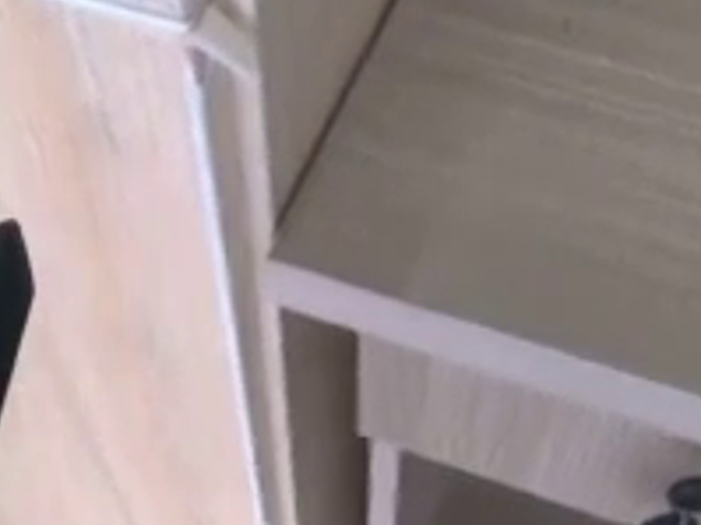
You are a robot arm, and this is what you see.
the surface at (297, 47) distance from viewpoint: 34 centimeters.
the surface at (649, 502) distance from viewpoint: 44 centimeters.
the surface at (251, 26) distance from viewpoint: 30 centimeters.
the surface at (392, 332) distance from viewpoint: 38 centimeters.
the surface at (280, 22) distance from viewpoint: 32 centimeters.
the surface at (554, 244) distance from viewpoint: 38 centimeters.
